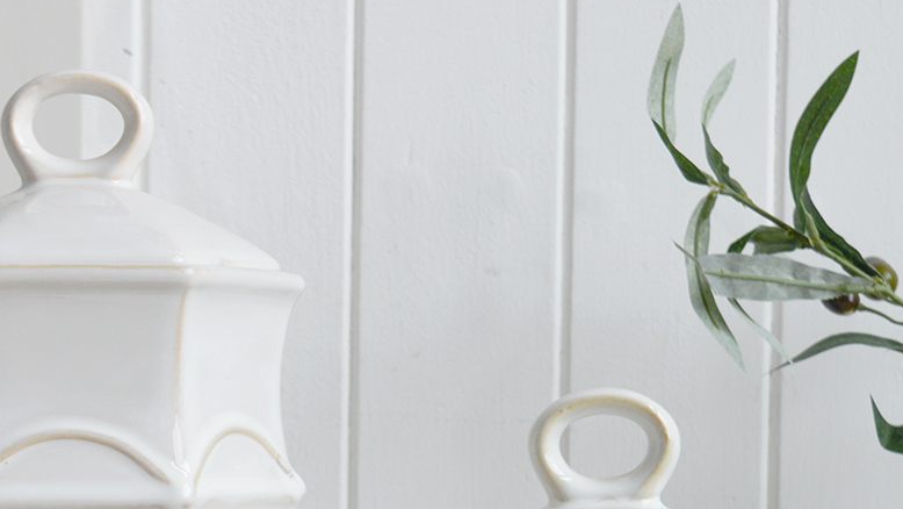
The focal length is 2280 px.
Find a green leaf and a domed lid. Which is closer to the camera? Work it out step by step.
Green leaf: pixel (806, 159), depth ≈ 85.7 cm
Domed lid: pixel (77, 202), depth ≈ 74.5 cm
Depths: 74.5 < 85.7
Answer: domed lid
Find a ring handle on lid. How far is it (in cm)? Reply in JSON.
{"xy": [77, 167], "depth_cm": 76.6}
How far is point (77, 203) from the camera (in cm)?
74.4
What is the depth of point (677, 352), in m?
0.983
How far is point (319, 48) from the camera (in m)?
0.972
